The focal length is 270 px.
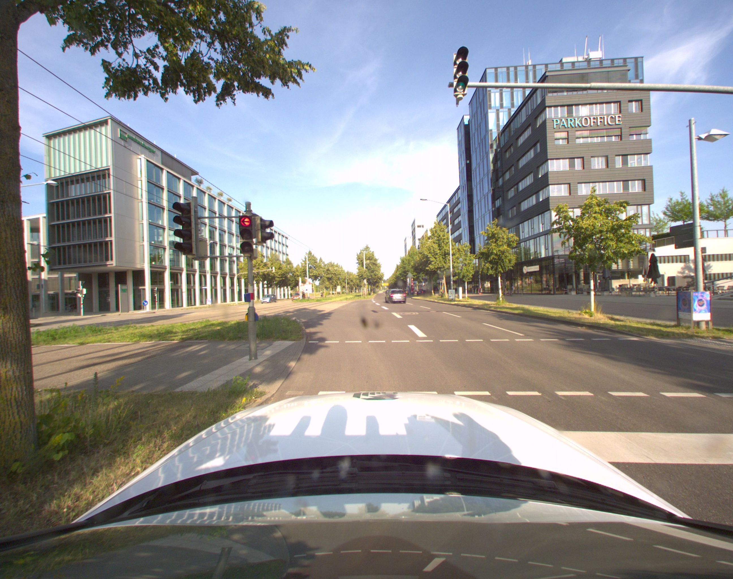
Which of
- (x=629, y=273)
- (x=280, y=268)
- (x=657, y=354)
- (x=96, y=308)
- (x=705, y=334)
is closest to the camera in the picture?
(x=657, y=354)

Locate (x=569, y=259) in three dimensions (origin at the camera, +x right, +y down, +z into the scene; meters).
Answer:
(8.63, -1.22, 11.96)

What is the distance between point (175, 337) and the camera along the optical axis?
30.0 ft

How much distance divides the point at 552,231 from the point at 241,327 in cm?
1423

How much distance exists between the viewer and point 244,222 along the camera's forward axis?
5.87 m

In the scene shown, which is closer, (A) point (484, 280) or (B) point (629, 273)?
(B) point (629, 273)

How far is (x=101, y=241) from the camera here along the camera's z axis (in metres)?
40.4

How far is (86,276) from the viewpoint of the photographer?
49387 mm

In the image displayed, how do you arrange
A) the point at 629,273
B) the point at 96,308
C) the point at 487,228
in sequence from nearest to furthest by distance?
the point at 487,228 < the point at 629,273 < the point at 96,308

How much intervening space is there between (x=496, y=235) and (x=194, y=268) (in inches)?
2268

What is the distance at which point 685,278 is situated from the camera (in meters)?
33.4

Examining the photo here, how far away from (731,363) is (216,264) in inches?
2852

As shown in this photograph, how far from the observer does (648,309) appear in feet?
53.0

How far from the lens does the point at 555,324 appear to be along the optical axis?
35.4ft

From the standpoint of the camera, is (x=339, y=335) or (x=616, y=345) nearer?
(x=616, y=345)

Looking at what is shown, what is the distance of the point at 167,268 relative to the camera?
48118 mm

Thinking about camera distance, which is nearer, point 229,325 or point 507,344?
point 507,344

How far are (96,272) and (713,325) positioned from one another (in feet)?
230

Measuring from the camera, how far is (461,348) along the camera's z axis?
6.86 m

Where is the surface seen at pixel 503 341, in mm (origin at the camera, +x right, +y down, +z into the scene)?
(3662, 1475, 7626)

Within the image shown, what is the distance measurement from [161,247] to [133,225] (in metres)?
5.45

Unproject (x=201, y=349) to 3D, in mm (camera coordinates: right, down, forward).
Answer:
(-4540, 1612, 7302)

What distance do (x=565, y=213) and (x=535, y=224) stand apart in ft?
116
